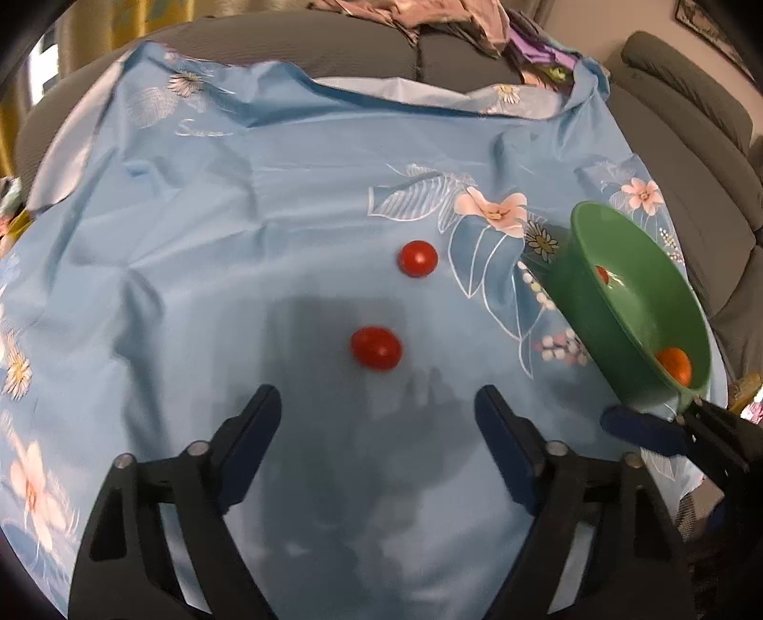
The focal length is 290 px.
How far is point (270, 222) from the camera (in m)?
0.187
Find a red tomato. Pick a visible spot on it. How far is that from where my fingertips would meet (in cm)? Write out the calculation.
Where the fingertips would meet: at (382, 388), depth ≈ 13.1 cm
Red tomato: at (377, 347), depth ≈ 16.2 cm
Forward = object depth - fingertip depth = 16.2 - 13.1 = 3.1 cm
Right of the fingertips ≈ -0.3 cm
Down from the fingertips ≈ -1.5 cm
Straight-line distance = √(forward² + right² + down²) = √(3.1² + (-0.3)² + (-1.5)²) = 3.5 cm
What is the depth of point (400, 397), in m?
0.167
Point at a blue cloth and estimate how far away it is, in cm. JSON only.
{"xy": [237, 218], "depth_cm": 18.2}
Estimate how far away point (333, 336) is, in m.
0.181
